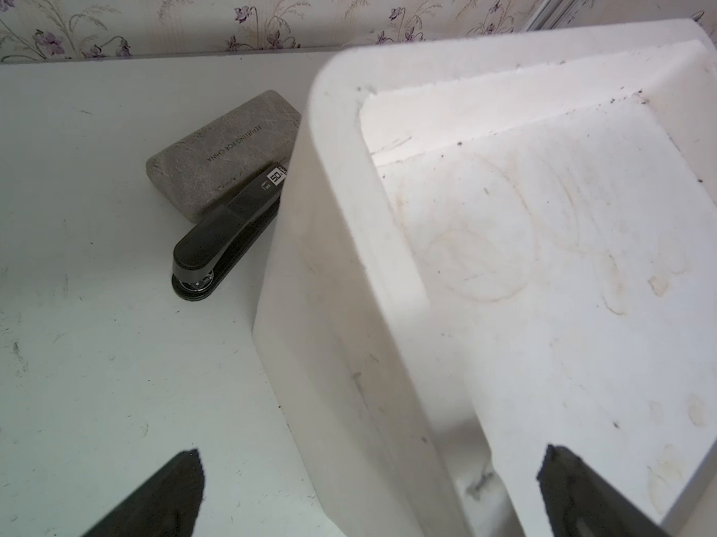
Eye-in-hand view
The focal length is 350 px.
[request] Need the closer of the black stapler near column 227, row 232 and the spot at column 417, row 440 to the camera.
[reply] the spot at column 417, row 440
[request] closer one? the spot at column 460, row 421 / the grey case near column 222, row 154
[reply] the spot at column 460, row 421
[request] Compute the depth of the spot at column 94, row 66 in camera coordinates.
[reply] 37.5 cm
[request] Tell me the distance from the viewpoint to the spot at column 649, row 414.
[reply] 14.2 cm
[request] Which one is closer to the lens, the spot at column 685, row 93 or the spot at column 457, row 286, in this image?
[reply] the spot at column 457, row 286
